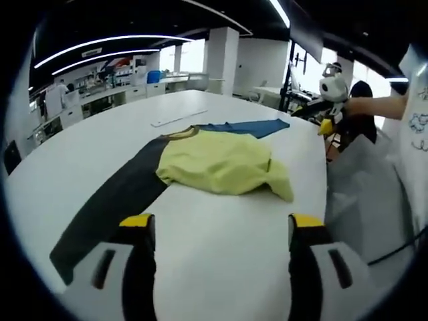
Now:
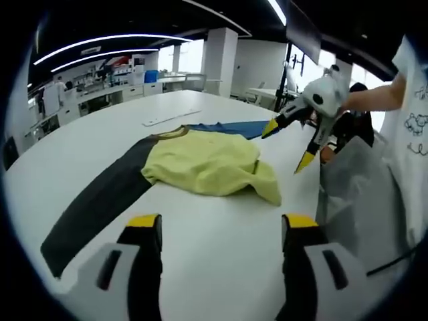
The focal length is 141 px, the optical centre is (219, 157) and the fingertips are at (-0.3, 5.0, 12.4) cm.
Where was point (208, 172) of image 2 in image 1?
[224, 171]
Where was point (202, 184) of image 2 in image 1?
[218, 183]
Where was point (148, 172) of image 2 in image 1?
[164, 173]
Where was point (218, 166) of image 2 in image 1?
[233, 166]
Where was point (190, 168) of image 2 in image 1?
[206, 167]
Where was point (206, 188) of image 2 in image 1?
[222, 187]
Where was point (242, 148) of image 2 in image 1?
[254, 147]
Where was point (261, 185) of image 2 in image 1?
[275, 183]
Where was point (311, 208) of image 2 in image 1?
[319, 205]
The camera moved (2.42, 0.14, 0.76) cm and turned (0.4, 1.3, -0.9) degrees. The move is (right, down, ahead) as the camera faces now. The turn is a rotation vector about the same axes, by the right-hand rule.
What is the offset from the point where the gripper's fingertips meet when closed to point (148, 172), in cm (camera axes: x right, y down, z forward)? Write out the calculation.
Match in image 1: (164, 173)
Lens distortion: too large to triangulate
Estimated depth ≈ 26.0 cm
Right of the camera ≈ -14.5 cm
Down from the camera ≈ 3.2 cm
From the fingertips = (right, down, depth) - fingertips = (-14.5, 3.2, 26.0) - (-0.3, 5.0, 12.4) = (-14.2, -1.8, 13.6) cm
If I closed now, would that point be between the fingertips? no
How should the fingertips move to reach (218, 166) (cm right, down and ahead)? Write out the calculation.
Match in image 1: (233, 166)
Lens distortion: small
With the camera's turn undone = (233, 166) rotated by (-0.4, -1.3, 0.9) degrees = (230, 167)
Parallax in x = 230 - 218 = 12 px
Pixels from centre = 230 - 219 = 11 px
Depth = (focal length * move right - pixels from centre * move ahead) / parallax = (141 * 2.42 - 11 * 0.76) / 12 = (341.22 - 8.36) / 12 = 332.86 / 12 = 27.7 cm
Right of the camera ≈ -0.3 cm
Down from the camera ≈ 1.9 cm
From the fingertips = (right, down, depth) - fingertips = (-0.3, 1.9, 27.7) - (-0.3, 5.0, 12.4) = (0.0, -3.1, 15.3) cm
If I closed now, would that point be between the fingertips? no
